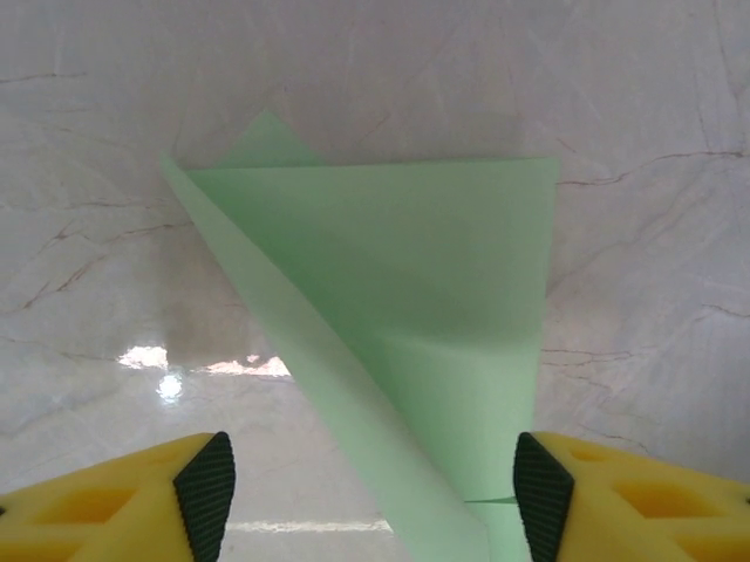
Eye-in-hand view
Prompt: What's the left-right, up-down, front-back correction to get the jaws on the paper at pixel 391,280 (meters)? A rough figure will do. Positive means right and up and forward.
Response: [0.01, 0.02, 0.04]

